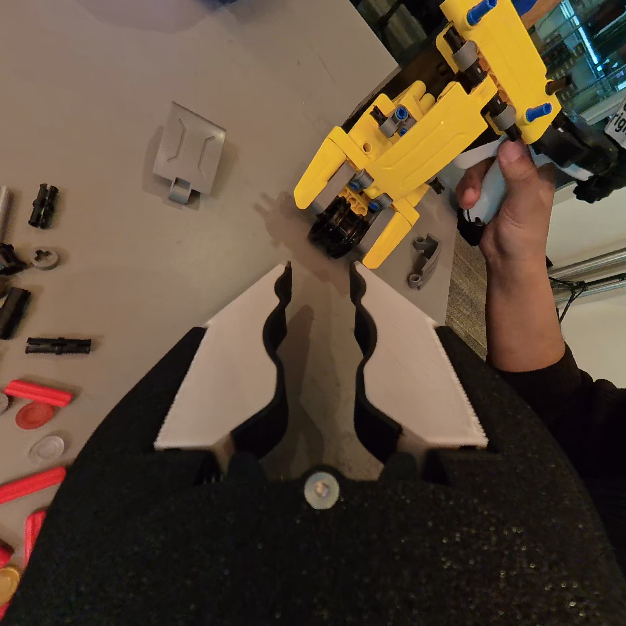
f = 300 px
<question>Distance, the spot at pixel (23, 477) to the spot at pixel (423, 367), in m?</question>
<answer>around 0.119 m</answer>
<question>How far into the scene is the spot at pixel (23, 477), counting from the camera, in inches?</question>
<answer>around 3.7 in</answer>
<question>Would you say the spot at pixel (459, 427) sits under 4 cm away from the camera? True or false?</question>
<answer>false</answer>
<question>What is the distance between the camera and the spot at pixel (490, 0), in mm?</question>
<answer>around 106 mm</answer>
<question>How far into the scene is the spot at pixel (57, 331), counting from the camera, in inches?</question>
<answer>around 4.2 in</answer>
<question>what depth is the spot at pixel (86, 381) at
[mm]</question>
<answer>around 108 mm</answer>
